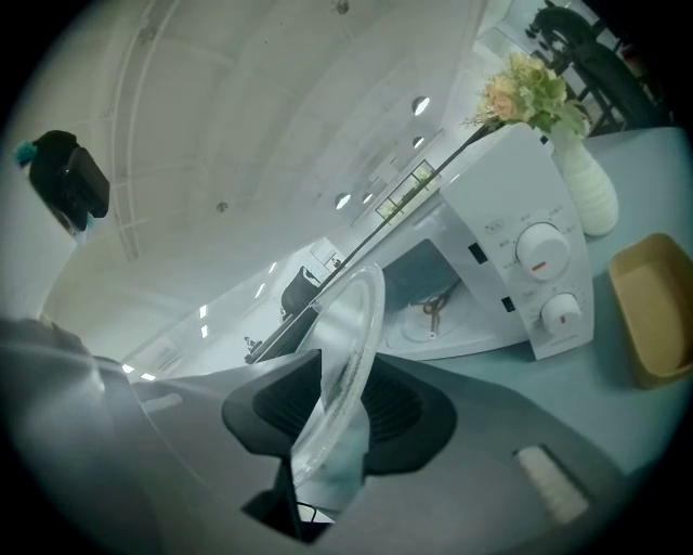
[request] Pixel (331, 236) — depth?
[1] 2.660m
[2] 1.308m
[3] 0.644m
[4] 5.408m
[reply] 4
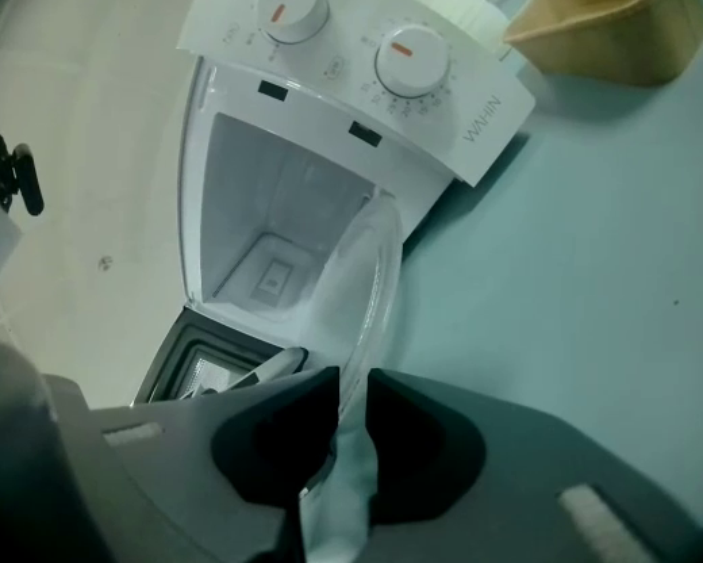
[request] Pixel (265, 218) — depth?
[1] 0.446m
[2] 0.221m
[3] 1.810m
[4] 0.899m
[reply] 1
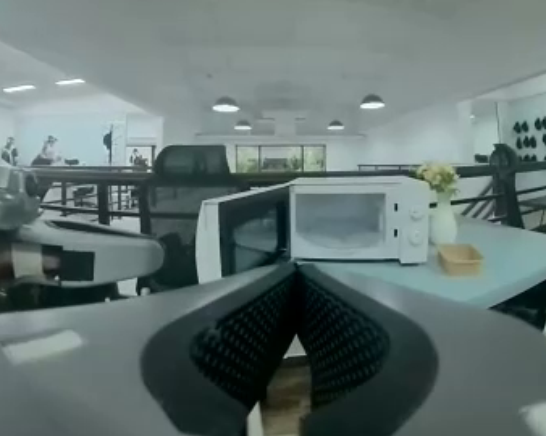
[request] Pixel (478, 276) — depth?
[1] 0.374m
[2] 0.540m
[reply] 2
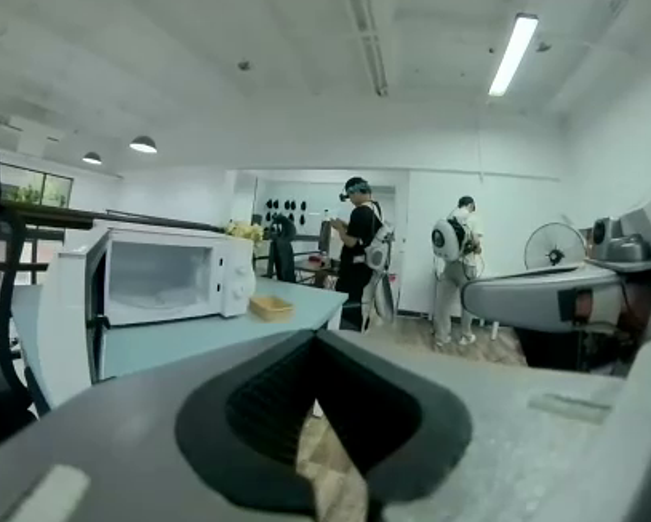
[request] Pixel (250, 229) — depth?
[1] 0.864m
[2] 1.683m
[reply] 1
